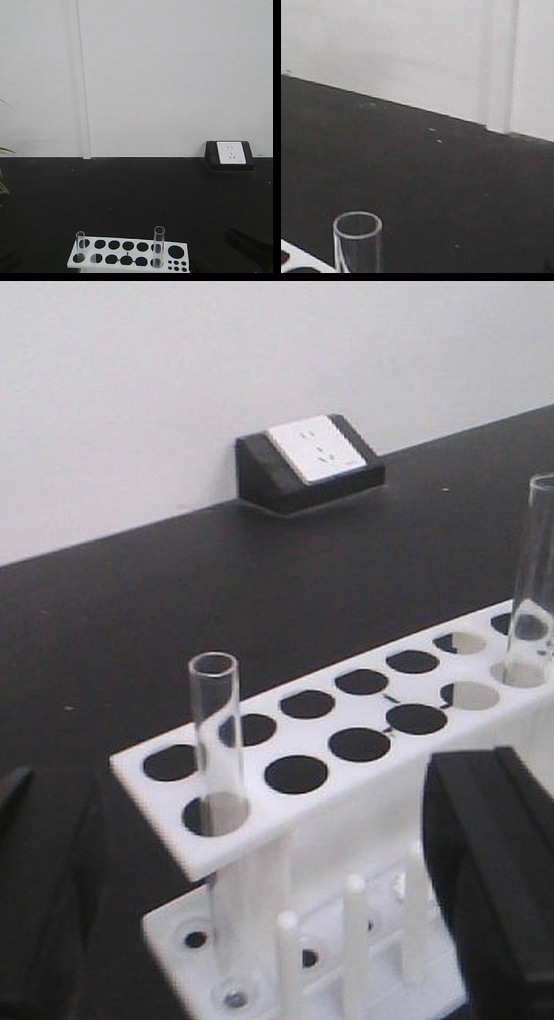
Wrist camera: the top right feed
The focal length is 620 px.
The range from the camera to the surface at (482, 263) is 522 mm.
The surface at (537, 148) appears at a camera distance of 757 mm.
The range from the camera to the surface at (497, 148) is 757 mm.
